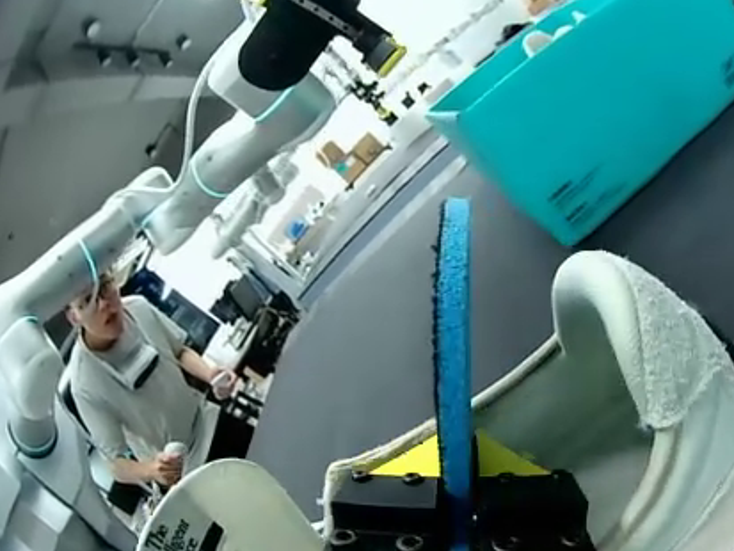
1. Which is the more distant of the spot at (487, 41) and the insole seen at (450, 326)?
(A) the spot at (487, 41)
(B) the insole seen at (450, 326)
A
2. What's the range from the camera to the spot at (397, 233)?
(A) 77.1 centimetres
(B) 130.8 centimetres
A
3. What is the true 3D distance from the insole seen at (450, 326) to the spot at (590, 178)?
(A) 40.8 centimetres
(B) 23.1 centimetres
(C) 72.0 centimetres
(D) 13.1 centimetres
B
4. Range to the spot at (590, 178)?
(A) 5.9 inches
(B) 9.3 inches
B
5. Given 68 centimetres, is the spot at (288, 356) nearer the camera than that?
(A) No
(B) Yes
A
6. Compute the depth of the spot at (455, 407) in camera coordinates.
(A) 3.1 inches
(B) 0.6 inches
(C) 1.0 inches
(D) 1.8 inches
A
